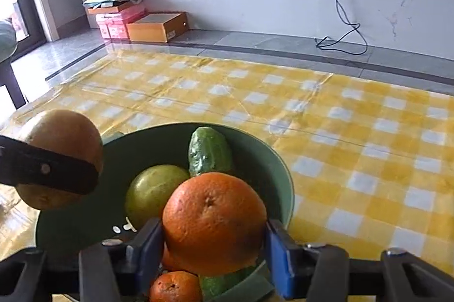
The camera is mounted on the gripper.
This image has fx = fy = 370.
**Question:** How far from the camera would you say the small brown fruit near (x=67, y=133) is (m)? Format: JSON
**Answer:** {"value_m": 0.201}

**Question:** For my lab report, what is the width of the orange near (x=213, y=216) (m)? Format: JSON
**Answer:** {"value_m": 0.040}

**Question:** When you look at this photo, can you tell me which of the two, the green bowl or the orange near (x=213, y=216), is positioned farther away from the camera that took it? Format: JSON
**Answer:** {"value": "green bowl"}

